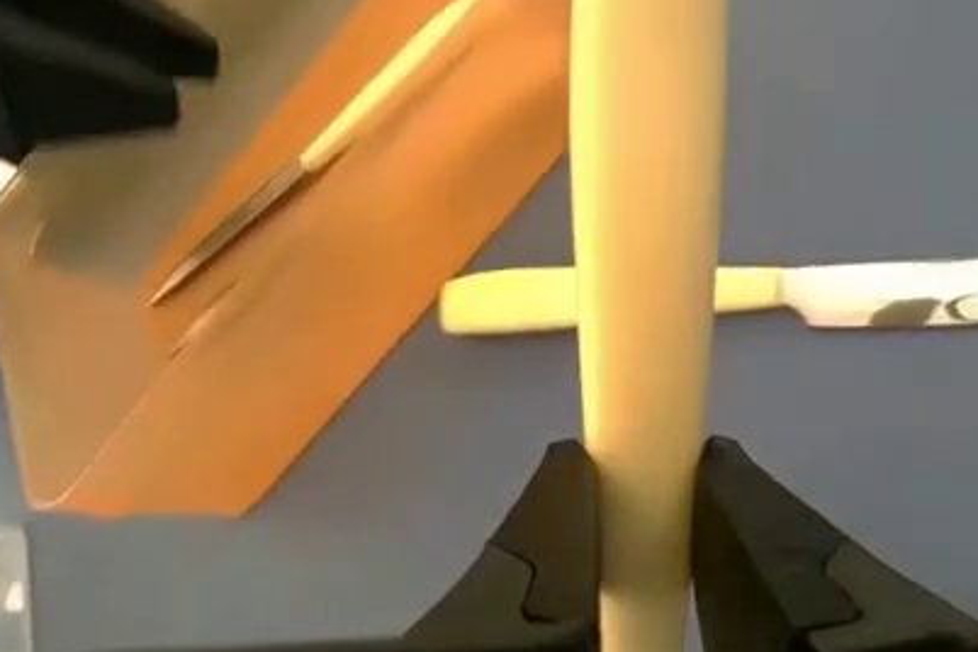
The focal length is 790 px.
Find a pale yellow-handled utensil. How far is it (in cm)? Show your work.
Pixel: (648, 190)
Edge pixels: (580, 357), (709, 357)
Size in pixels = 709 - 580 = 129 px
Real size ≈ 1.4 cm
Depth = focal length * real size / size in pixels = 790 * 1.4 / 129 = 8.6 cm
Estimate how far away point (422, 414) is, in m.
0.27
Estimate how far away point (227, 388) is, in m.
0.25
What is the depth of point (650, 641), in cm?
10.1
